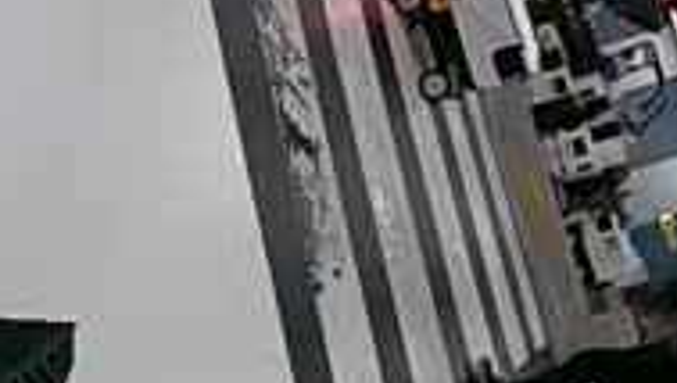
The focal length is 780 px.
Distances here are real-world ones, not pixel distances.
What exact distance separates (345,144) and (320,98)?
0.764 feet

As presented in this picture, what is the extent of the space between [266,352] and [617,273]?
8907mm

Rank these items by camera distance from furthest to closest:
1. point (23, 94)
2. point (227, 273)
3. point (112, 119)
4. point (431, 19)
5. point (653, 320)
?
point (653, 320) > point (431, 19) > point (227, 273) > point (112, 119) > point (23, 94)

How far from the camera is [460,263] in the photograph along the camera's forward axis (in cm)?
436.0

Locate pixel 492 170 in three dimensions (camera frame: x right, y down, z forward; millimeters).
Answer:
(1207, -175, 6081)

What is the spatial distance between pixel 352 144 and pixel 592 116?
7031 mm

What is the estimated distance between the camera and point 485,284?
4793 millimetres

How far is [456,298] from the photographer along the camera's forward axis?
409.8 cm

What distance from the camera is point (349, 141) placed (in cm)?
323.4

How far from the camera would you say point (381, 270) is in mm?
3147

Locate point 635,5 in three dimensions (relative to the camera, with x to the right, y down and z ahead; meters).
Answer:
(2.462, -1.541, 6.244)

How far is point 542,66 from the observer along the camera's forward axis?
904.9 cm

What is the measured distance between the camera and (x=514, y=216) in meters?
6.400

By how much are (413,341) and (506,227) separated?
9.620 ft

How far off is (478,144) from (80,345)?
219.20 inches

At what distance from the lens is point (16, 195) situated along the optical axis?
1.332ft

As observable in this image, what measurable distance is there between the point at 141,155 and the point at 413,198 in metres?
3.389

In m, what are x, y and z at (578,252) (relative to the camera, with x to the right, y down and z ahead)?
(2.752, 0.687, 8.954)

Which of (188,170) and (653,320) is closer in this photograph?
(188,170)

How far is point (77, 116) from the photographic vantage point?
46.5 centimetres

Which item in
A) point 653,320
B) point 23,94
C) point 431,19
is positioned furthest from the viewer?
point 653,320

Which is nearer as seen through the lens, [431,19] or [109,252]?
[109,252]

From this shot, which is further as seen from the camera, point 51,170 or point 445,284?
point 445,284
